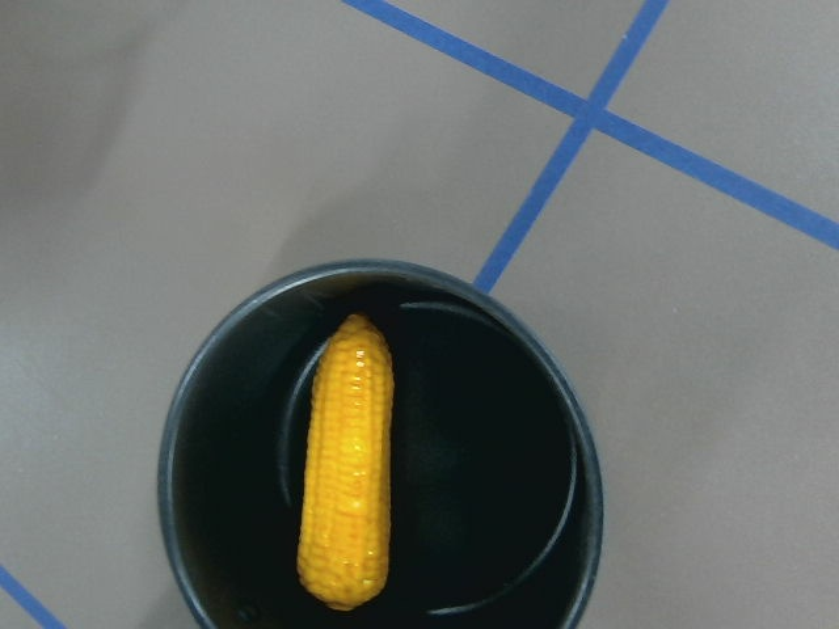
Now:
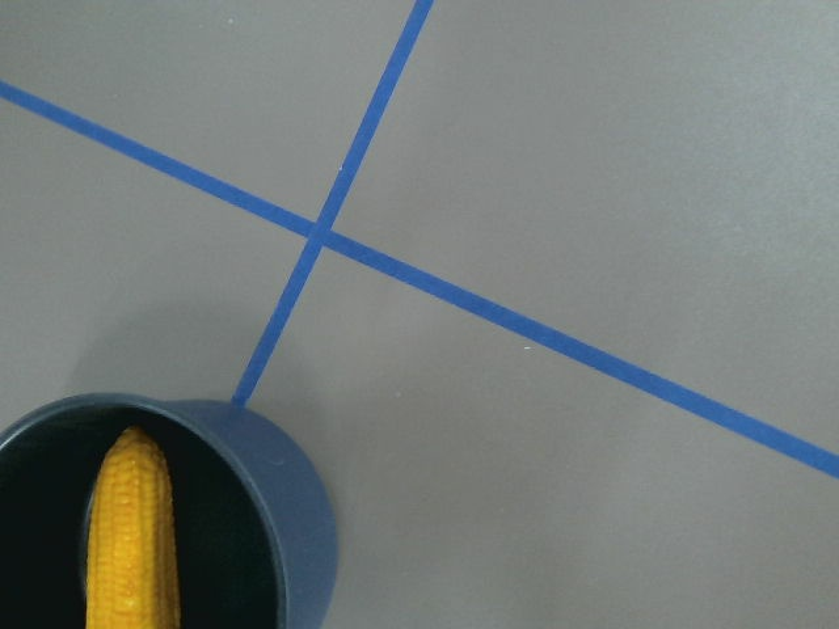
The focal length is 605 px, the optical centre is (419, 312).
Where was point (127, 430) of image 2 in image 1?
[353, 316]
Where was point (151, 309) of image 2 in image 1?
[376, 187]
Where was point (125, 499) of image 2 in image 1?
[355, 390]
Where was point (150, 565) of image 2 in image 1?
[377, 466]
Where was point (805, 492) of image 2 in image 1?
out of view
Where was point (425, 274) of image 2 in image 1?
[724, 169]
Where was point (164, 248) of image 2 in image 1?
[397, 118]
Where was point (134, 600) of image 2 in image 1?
[359, 502]
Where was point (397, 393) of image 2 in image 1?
[673, 308]
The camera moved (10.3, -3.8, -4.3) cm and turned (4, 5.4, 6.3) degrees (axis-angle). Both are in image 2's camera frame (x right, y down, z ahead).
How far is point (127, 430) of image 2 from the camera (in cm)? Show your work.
In image 1: (353, 316)
Lens distortion: small
With the camera's turn undone = (353, 316) rotated by (-4, -5.4, -6.3) degrees = (298, 369)
Shift in x = 298 − 127 = 171 px
Pixels from centre = 298 − 419 = -121 px
Depth = (focal length × move right − pixels from centre × move ahead) / shift = (605 × 10.3 − (-121) × (-4.3)) / 171 = (6231.5 − 520.3) / 171 = 5711.2 / 171 = 33.4 cm
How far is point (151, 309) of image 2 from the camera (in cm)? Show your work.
In image 1: (376, 187)
Lens distortion: small
With the camera's turn undone = (376, 187) rotated by (-4, -5.4, -6.3) degrees = (308, 238)
Shift in x = 308 − 151 = 157 px
Pixels from centre = 308 − 419 = -111 px
Depth = (focal length × move right − pixels from centre × move ahead) / shift = (605 × 10.3 − (-111) × (-4.3)) / 157 = (6231.5 − 477.3) / 157 = 5754.2 / 157 = 36.7 cm
